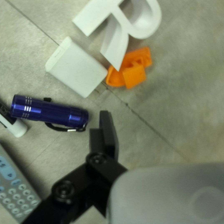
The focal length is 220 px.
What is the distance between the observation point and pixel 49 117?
23.7cm

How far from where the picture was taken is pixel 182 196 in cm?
7.3

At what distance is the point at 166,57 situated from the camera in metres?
0.280

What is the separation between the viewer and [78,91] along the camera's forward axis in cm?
23.3

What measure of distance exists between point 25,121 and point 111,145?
0.177 m

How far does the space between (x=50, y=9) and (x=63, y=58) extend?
48mm

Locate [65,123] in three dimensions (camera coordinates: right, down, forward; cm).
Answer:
(-5.3, 1.2, 24.8)

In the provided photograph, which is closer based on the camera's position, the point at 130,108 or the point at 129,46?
the point at 129,46

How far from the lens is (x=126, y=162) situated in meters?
0.356

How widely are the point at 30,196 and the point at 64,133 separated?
3.91 inches

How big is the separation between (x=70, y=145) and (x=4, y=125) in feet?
0.323

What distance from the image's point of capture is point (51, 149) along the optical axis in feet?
0.962

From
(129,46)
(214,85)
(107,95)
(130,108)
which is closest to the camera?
(129,46)

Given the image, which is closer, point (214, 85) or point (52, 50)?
point (52, 50)

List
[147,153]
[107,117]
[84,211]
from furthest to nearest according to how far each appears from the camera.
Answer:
[147,153] > [107,117] > [84,211]

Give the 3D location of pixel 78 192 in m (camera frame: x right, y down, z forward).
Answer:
(-0.014, 0.035, 0.095)

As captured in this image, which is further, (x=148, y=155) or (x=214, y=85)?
(x=148, y=155)

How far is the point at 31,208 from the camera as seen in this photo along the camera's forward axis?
302 millimetres

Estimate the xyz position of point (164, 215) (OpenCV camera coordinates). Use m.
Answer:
(0.015, 0.030, 0.068)

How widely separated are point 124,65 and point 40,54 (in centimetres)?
8.9

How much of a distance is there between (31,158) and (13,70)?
12.6 centimetres

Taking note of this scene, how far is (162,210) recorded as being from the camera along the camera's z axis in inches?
2.72

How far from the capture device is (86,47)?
23.6 cm
